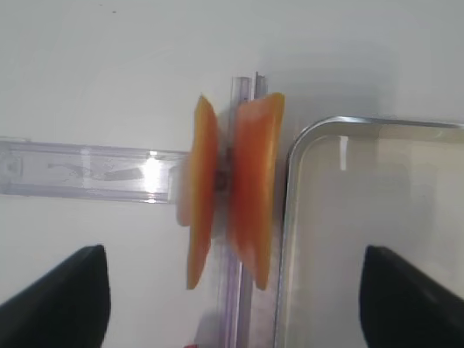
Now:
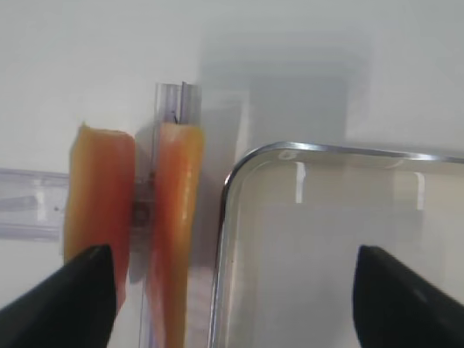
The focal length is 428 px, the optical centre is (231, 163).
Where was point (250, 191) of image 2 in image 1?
[308, 162]
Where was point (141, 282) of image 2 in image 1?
[222, 237]
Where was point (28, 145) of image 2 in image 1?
[134, 129]
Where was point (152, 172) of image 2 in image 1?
[229, 147]
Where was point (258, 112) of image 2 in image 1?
[313, 96]
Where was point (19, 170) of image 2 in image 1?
[128, 148]
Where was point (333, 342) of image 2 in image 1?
hidden
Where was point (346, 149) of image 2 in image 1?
[387, 122]
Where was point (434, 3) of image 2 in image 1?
[458, 1]
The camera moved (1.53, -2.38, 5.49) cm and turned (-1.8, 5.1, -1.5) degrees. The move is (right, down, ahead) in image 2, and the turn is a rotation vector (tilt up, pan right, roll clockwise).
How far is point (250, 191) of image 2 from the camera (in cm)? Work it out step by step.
Same point in image 1: (308, 162)
Lens distortion: small
Corrected for the turn = (308, 162) rotated by (1.8, -5.1, 1.5) degrees = (269, 150)
Disparity in y = 150 - 191 = -41 px
Pixels from centre = 150 - 163 = -13 px
Depth = (focal length × move down - pixels from centre × move ahead) / disparity = (428 × (-2.38) - (-13) × 5.49) / (-41) = (-1018.64 - (-71.37)) / (-41) = -947.27 / (-41) = 23.1 cm
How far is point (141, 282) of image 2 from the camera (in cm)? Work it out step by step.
Same point in image 1: (222, 237)
Lens distortion: small
Corrected for the turn = (222, 237) rotated by (1.8, -5.1, 1.5) degrees = (182, 223)
Disparity in y = 223 - 282 = -59 px
Pixels from centre = 223 - 163 = 60 px
Depth = (focal length × move down - pixels from centre × move ahead) / disparity = (428 × (-2.38) - 60 × 5.49) / (-59) = (-1018.64 - 329.4) / (-59) = -1348.04 / (-59) = 22.8 cm
